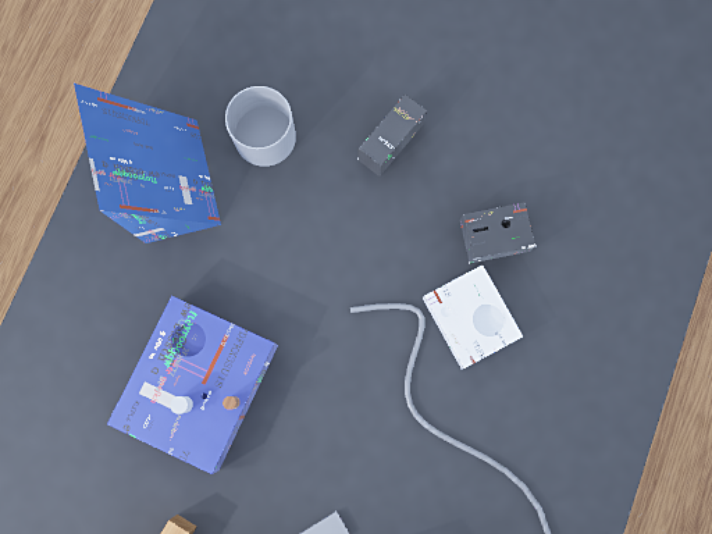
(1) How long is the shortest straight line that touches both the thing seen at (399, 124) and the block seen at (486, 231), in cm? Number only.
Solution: 11
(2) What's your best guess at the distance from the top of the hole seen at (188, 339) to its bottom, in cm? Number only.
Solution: 1
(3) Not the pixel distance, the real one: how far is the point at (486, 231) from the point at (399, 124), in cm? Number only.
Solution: 16
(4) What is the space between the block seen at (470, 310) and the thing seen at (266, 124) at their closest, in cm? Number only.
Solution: 24
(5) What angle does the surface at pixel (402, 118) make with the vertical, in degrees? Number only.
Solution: 90
